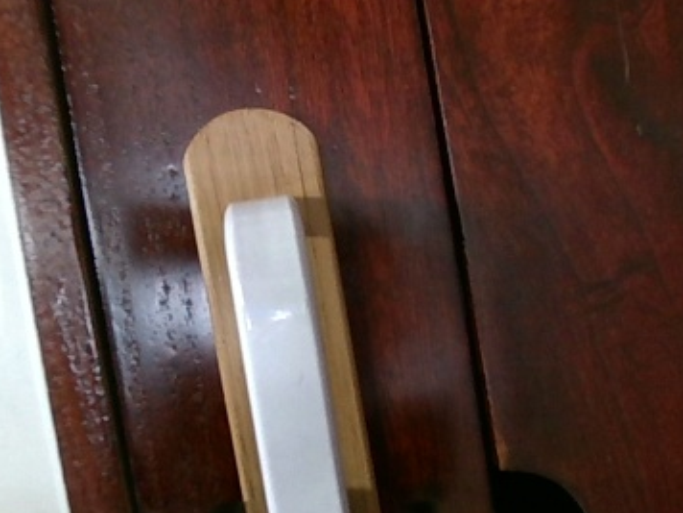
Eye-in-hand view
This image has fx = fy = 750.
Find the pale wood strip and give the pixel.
column 254, row 160
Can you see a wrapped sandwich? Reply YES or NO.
NO
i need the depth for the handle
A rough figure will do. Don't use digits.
thirteen centimetres
